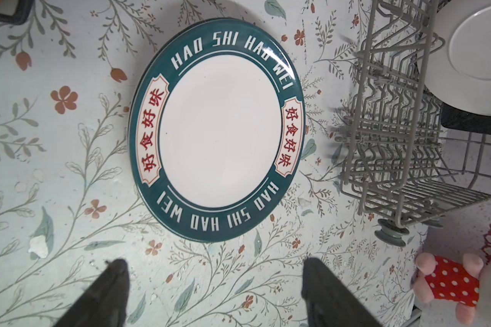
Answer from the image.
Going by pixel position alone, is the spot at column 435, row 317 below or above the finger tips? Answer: below
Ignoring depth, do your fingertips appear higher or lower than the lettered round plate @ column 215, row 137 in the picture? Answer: lower
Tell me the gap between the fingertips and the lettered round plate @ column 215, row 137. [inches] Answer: 5.4 in
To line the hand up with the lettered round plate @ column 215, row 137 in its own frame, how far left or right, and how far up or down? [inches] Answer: 0.3 in to the left, 0.9 in down
